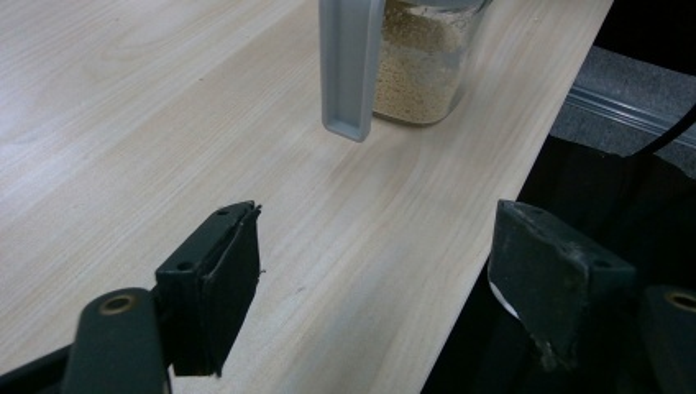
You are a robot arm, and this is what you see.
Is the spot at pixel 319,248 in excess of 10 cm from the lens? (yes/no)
yes
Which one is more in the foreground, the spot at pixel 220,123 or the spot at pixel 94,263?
Looking at the spot at pixel 220,123 and the spot at pixel 94,263, the camera sits closer to the spot at pixel 94,263.
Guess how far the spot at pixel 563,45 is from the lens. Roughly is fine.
The spot at pixel 563,45 is at a depth of 24 cm.
